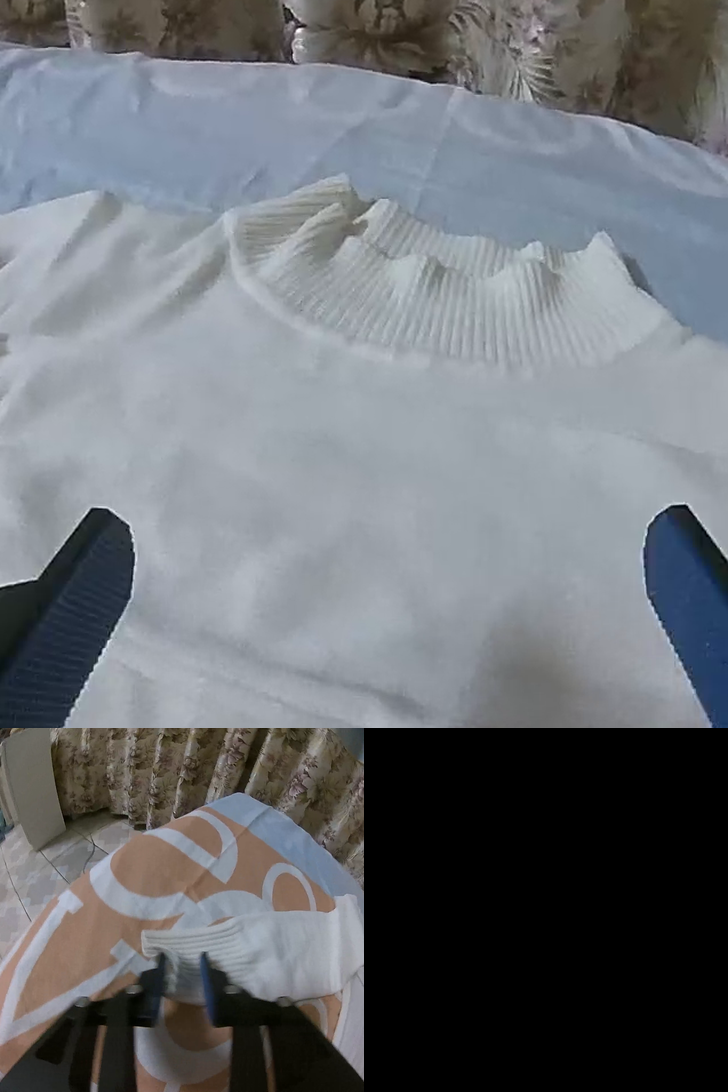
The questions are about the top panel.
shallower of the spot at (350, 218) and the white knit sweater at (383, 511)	white knit sweater at (383, 511)
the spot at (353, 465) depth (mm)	224
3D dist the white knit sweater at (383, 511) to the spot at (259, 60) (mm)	648
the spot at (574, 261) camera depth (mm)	300
